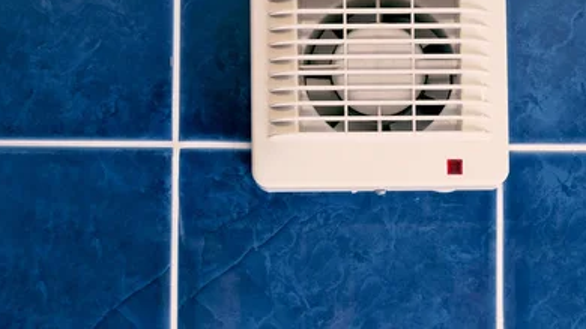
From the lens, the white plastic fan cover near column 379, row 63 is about 80.6 cm away.
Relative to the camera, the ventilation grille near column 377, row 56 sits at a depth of 79.6 cm.
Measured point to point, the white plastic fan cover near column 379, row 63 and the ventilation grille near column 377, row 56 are 1.1 cm apart.
